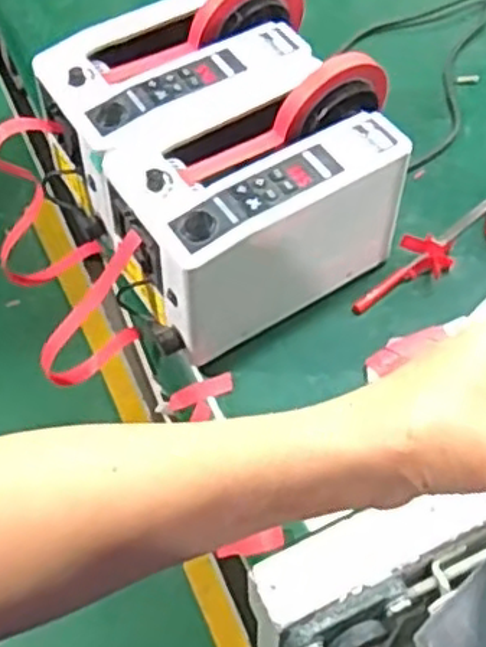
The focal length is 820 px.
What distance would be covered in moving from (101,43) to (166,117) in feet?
0.381

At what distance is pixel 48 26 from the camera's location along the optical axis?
3.006 ft

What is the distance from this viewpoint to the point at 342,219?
25.79 inches

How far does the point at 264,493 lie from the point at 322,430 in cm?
3.0

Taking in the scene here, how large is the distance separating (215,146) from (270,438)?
39.7cm

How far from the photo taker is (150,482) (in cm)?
29.3

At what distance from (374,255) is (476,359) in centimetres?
42.9

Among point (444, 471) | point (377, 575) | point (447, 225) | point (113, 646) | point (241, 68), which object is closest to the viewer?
point (444, 471)

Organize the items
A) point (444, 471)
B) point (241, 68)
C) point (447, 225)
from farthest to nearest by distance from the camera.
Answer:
point (447, 225) → point (241, 68) → point (444, 471)

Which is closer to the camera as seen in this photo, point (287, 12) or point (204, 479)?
point (204, 479)

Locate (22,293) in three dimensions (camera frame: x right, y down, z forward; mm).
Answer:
(-434, -61, 1619)

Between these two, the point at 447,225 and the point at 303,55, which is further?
the point at 447,225

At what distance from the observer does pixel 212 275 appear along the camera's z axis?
645 millimetres

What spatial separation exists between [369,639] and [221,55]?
1.542 feet

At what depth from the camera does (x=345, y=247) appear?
68.9 centimetres

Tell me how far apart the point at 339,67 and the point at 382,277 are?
0.627 ft

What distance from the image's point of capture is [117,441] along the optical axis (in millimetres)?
303

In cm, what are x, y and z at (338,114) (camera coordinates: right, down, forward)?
(7.6, -16.7, 64.8)

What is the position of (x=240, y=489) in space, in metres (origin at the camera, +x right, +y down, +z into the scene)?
(-0.001, 0.057, 0.294)

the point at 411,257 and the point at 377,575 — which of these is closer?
the point at 377,575

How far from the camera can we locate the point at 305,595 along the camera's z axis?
0.593 meters

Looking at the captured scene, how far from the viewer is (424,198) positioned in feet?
2.567

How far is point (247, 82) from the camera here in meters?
0.669
